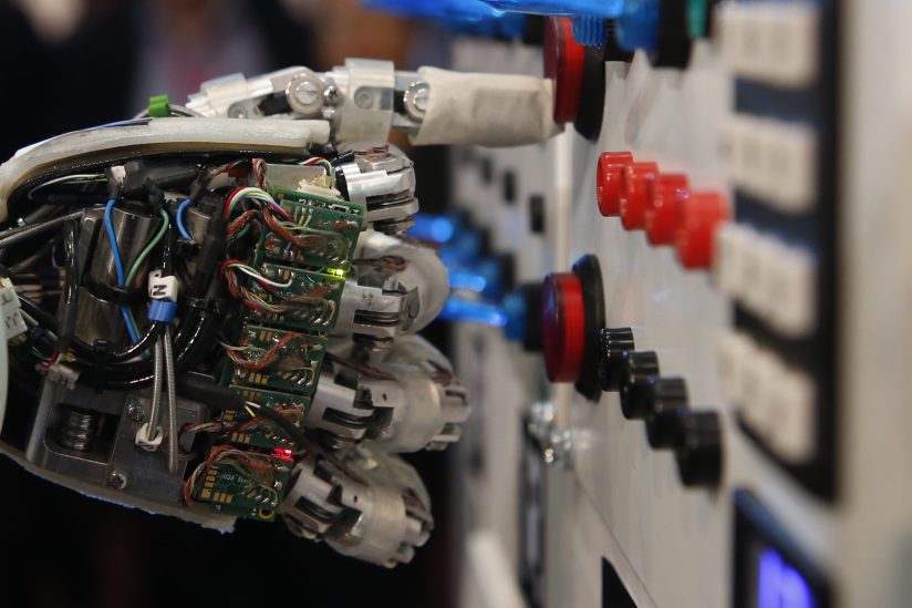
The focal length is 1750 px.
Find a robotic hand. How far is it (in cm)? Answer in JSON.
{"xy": [244, 301], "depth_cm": 45.0}
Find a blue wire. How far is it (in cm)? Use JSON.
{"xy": [118, 266], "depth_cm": 45.3}
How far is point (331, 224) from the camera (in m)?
0.449
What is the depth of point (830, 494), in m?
0.338
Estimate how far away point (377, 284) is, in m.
0.478
